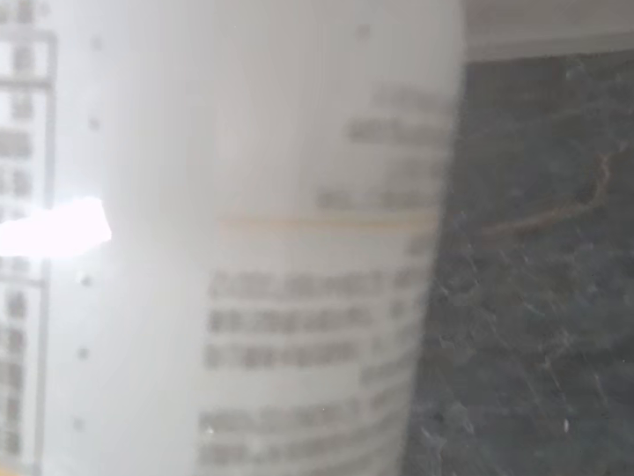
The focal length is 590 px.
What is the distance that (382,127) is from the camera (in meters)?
0.060

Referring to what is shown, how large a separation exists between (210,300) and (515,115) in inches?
20.94

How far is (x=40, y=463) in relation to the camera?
0.049 m

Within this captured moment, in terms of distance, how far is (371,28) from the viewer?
0.191 ft

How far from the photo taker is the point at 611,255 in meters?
0.480

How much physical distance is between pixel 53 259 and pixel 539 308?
0.444 meters

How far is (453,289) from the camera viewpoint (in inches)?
18.45

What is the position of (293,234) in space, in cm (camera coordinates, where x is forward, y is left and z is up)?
(5.5, 0.3, 0.0)

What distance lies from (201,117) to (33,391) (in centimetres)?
2.7

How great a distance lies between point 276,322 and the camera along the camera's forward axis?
55mm

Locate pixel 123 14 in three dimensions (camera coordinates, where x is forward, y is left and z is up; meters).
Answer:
(0.046, 0.016, 0.017)

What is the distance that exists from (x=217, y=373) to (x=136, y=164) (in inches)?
0.74

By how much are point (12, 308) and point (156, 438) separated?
17 millimetres

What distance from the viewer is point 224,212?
51 mm

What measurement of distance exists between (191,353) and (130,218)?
13 millimetres

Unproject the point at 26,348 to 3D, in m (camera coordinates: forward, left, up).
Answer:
(0.048, 0.025, -0.009)

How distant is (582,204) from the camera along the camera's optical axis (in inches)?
19.84

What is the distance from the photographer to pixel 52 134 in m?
0.045
